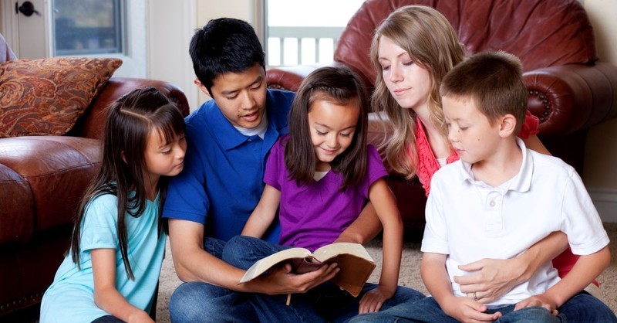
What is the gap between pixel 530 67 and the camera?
10.6ft

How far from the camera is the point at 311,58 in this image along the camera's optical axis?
5.57 m

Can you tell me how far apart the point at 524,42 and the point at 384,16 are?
0.65 meters

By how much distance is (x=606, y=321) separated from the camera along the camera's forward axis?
1.50 meters

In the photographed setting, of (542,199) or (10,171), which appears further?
(10,171)

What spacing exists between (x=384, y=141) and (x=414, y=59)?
0.64 metres

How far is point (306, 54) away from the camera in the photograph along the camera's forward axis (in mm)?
5562

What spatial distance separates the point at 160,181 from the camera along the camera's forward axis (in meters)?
1.97

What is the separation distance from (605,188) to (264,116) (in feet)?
7.26

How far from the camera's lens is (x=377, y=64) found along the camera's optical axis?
81.5 inches

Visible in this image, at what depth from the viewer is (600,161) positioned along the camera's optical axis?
358cm

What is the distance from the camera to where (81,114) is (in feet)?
8.71

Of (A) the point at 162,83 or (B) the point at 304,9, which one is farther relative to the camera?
(B) the point at 304,9

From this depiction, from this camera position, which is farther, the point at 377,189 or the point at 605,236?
the point at 377,189

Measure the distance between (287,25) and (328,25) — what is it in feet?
1.10

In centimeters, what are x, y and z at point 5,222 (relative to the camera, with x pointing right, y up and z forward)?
(-77, -16, 196)

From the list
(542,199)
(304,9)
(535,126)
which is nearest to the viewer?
(542,199)

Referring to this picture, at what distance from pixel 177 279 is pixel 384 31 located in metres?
1.17

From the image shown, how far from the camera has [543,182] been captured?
1.57 meters

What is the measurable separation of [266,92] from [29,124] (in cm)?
104

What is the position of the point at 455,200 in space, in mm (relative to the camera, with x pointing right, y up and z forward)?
(315, -84, 1645)

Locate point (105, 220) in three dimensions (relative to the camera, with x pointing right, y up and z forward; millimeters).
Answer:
(-477, -138, 1796)

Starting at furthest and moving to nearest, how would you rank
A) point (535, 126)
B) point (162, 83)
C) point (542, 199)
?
point (162, 83) > point (535, 126) > point (542, 199)
